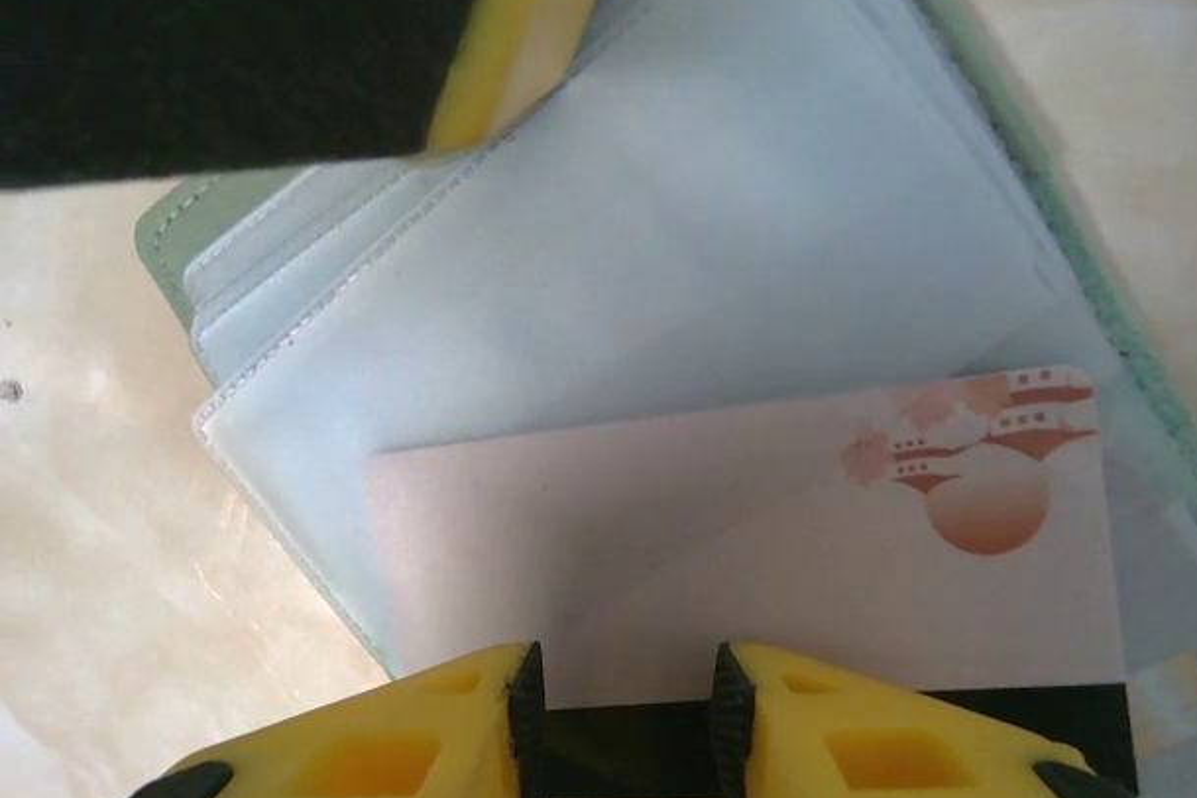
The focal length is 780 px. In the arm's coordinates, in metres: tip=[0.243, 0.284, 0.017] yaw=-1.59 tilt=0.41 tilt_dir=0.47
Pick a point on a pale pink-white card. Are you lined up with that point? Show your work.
Pale pink-white card: at (749, 539)
Going straight down, the gripper lands at: (640, 668)
Offset right in the picture ≈ 0.014 m
Offset up in the picture ≈ 0.017 m
Picture right, in the arm's axes = (cos(yaw), sin(yaw)) = (cos(-1.59), sin(-1.59)) = (-0.019, -1.000)
Picture up, in the arm's axes = (-sin(yaw), cos(yaw)) = (1.000, -0.019)
Move = offset right × picture right + offset up × picture up = 0.014 × (-0.019, -1.000) + 0.017 × (1.000, -0.019) = (0.017, -0.014) m
Target = tip + move = (0.243, 0.284) + (0.017, -0.014) = (0.260, 0.270) m
Distance to move = √(0.017² + (-0.014)²) = 0.022 m
Lined up (within 0.02 m)? 0.022 ≥ 0.02, so no
